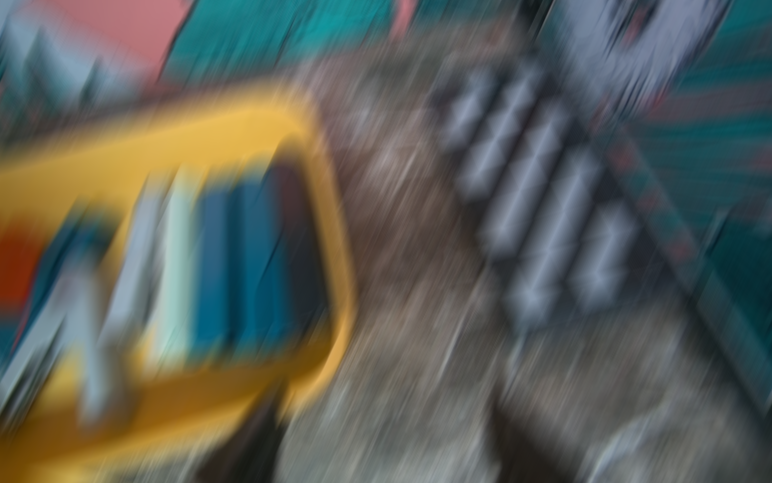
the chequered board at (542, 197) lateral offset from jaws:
13.9 centimeters to the right
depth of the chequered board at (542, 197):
23.8 centimeters
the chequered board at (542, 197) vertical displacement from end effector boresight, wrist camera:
1.9 centimeters up
